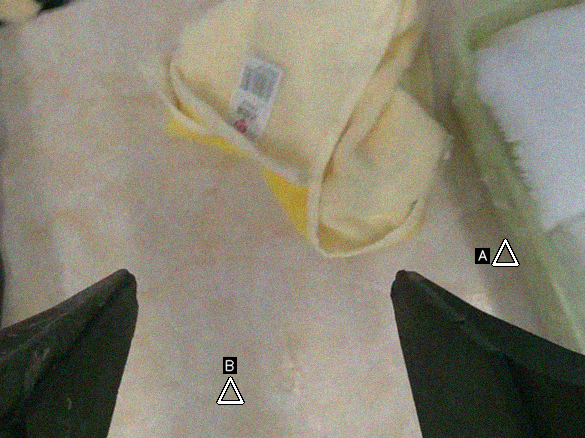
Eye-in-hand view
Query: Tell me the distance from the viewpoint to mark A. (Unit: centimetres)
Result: 27.9
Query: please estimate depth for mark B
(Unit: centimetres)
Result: 30.0
